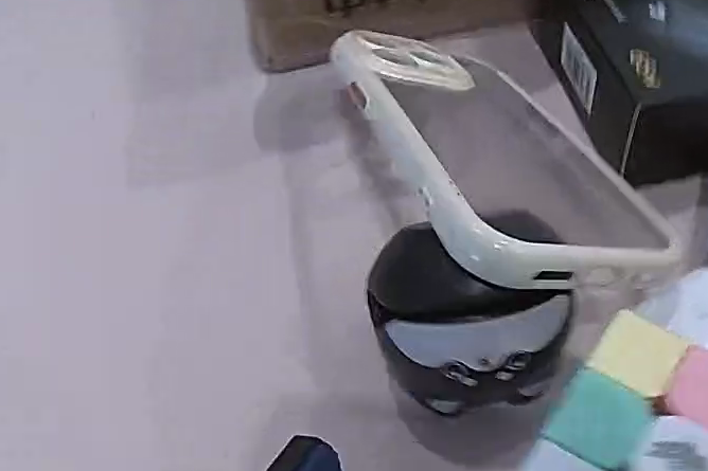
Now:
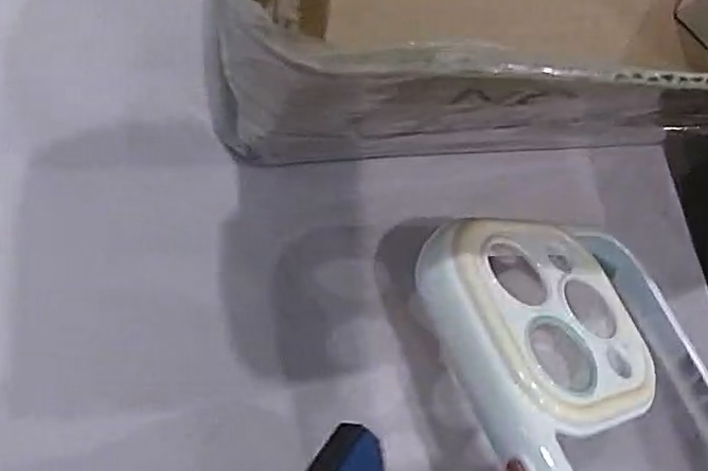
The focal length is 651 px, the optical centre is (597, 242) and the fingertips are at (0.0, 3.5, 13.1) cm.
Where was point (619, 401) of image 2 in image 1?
[429, 73]
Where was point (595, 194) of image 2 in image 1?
[476, 51]
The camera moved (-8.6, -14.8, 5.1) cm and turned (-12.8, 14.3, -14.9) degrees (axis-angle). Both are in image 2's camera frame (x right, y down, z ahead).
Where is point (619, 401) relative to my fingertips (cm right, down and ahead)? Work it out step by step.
Match in image 1: (429, 73)
Lens distortion: small
Corrected for the turn = (429, 73) rotated by (12.8, -14.3, 14.9) degrees = (296, -192)
Parallax in y = -192 - 401 = -593 px
Pixels from centre = -192 - 242 = -434 px
Depth = (focal length × move down - pixels from centre × move ahead) / parallax = (651 × (-14.8) - (-434) × 5.1) / (-593) = (-9634.8 - (-2213.4)) / (-593) = -7421.4 / (-593) = 12.5 cm
Right of the camera = (x - centre x) × depth / focal length = (619 - 597) × 12.5 / 651 = 0.4 cm
Down from the camera = (y - centre y) × depth / focal length = (401 - 242) × 12.5 / 651 = 3.1 cm
From the fingertips = (right, down, depth) - fingertips = (0.4, 3.1, 12.5) - (0.0, 3.5, 13.1) = (0.4, -0.4, -0.6) cm
Between the fingers? yes
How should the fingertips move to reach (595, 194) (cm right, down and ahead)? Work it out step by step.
Match in image 1: (476, 51)
Lens distortion: small
Corrected for the turn = (476, 51) rotated by (12.8, -14.3, 14.9) degrees = (360, -197)
Parallax in y = -197 - 194 = -391 px
Pixels from centre = -197 - 242 = -439 px
Depth = (focal length × move down - pixels from centre × move ahead) / parallax = (651 × (-14.8) - (-439) × 5.1) / (-391) = (-9634.8 - (-2238.9)) / (-391) = -7395.9 / (-391) = 18.9 cm
Right of the camera = (x - centre x) × depth / focal length = (595 - 597) × 18.9 / 651 = -0.1 cm
Down from the camera = (y - centre y) × depth / focal length = (194 - 242) × 18.9 / 651 = -1.4 cm
From the fingertips = (right, down, depth) - fingertips = (-0.1, -1.4, 18.9) - (0.0, 3.5, 13.1) = (-0.1, -4.9, 5.8) cm
Between the fingers? no
